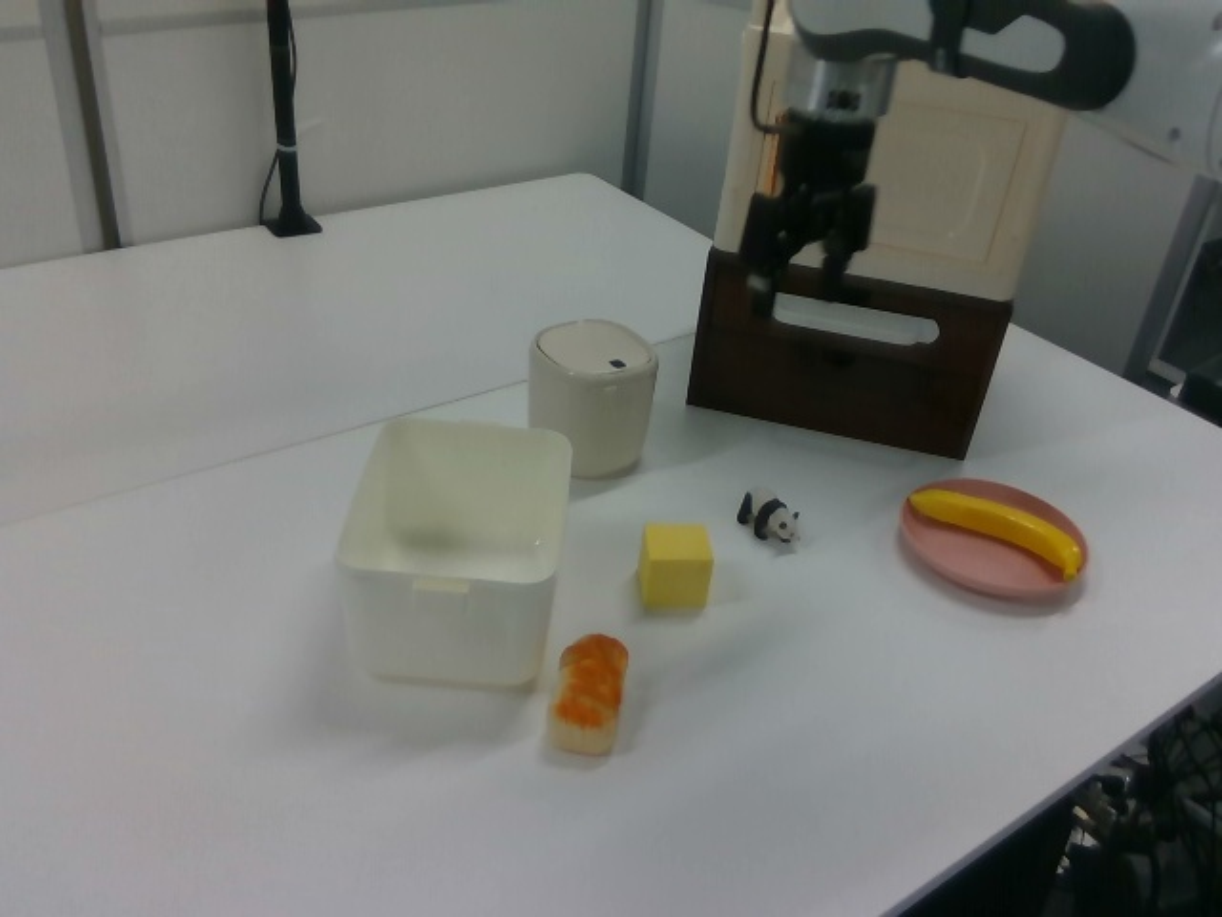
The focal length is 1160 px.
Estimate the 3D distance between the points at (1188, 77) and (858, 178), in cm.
32.6
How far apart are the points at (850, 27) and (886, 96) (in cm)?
16.6
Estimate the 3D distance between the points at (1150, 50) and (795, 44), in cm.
32.2
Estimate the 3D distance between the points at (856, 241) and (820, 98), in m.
0.164
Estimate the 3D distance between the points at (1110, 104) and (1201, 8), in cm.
6.5
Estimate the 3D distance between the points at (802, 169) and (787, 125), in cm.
3.9
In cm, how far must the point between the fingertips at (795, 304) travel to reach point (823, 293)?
4.3
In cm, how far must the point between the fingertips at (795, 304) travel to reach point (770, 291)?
5.5
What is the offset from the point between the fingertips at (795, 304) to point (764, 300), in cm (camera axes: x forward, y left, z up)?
-4.4, 3.3, -0.3
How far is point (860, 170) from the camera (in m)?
0.947
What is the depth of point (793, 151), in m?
0.946
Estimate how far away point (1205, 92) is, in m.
0.643
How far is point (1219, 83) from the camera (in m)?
0.636
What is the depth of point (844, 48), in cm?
78.4
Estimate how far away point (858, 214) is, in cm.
102.6
